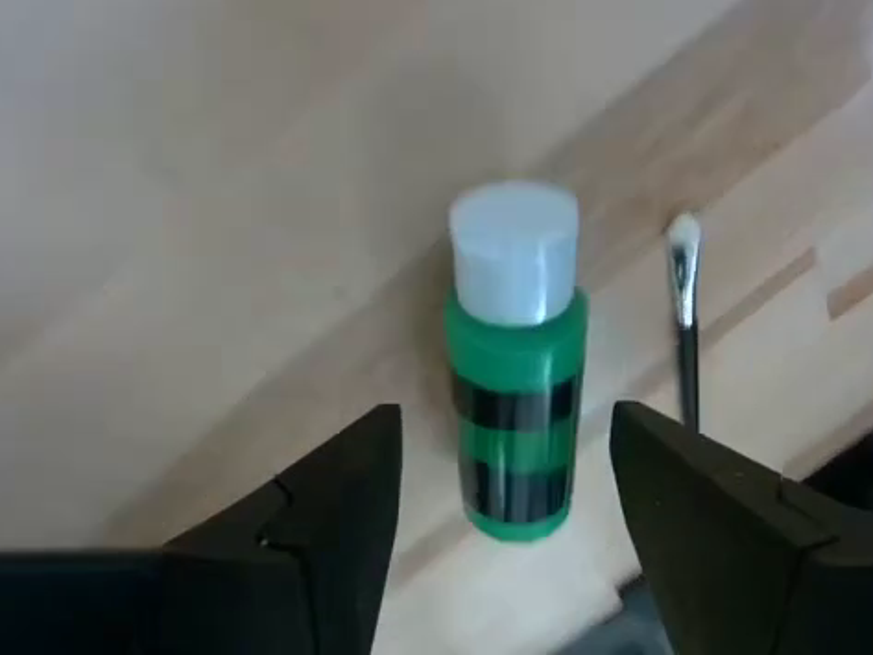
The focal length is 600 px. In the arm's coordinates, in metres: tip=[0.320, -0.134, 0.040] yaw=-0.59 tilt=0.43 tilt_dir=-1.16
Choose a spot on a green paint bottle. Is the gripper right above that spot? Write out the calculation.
Green paint bottle: at (514, 406)
Spot straight below the gripper: (473, 367)
Gap right in the picture ≈ 0.007 m
Gap up in the picture ≈ -0.009 m
Picture right, in the arm's axes = (cos(yaw), sin(yaw)) = (cos(-0.59), sin(-0.59)) = (0.831, -0.556)
Picture up, in the arm's axes = (-sin(yaw), cos(yaw)) = (0.556, 0.831)
Move = gap right × picture right + gap up × picture up = 0.007 × (0.831, -0.556) + (-0.009) × (0.556, 0.831) = (0.001, -0.011) m
New position = tip + move = (0.320, -0.134) + (0.001, -0.011) = (0.321, -0.145) m
Distance to move = √(0.001² + (-0.011)²) = 0.011 m
Lined up (within 0.02 m)? 0.011 < 0.02, so yes
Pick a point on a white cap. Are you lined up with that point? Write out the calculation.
White cap: at (514, 246)
Spot straight below the gripper: (473, 367)
Gap right in the picture ≈ 0.007 m
Gap up in the picture ≈ 0.027 m
Picture right, in the arm's axes = (cos(yaw), sin(yaw)) = (cos(-0.59), sin(-0.59)) = (0.831, -0.556)
Picture up, in the arm's axes = (-sin(yaw), cos(yaw)) = (0.556, 0.831)
Move = gap right × picture right + gap up × picture up = 0.007 × (0.831, -0.556) + 0.027 × (0.556, 0.831) = (0.021, 0.019) m
New position = tip + move = (0.320, -0.134) + (0.021, 0.019) = (0.341, -0.115) m
Distance to move = √(0.021² + 0.019²) = 0.028 m
Lined up (within 0.02 m)? 0.028 ≥ 0.02, so no
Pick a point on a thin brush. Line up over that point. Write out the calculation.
Thin brush: at (683, 333)
Spot straight below the gripper: (473, 367)
Gap right in the picture ≈ 0.082 m
Gap up in the picture ≈ -0.028 m (measured in the arm's xy plane; from this camera angle, the point appears above the landing spot)
Picture right, in the arm's axes = (cos(yaw), sin(yaw)) = (cos(-0.59), sin(-0.59)) = (0.831, -0.556)
Picture up, in the arm's axes = (-sin(yaw), cos(yaw)) = (0.556, 0.831)
Move = gap right × picture right + gap up × picture up = 0.082 × (0.831, -0.556) + (-0.028) × (0.556, 0.831) = (0.053, -0.069) m
New position = tip + move = (0.320, -0.134) + (0.053, -0.069) = (0.373, -0.203) m
Distance to move = √(0.053² + (-0.069)²) = 0.087 m
Lined up before moving (within 0.02 m)? 0.087 ≥ 0.02, so no
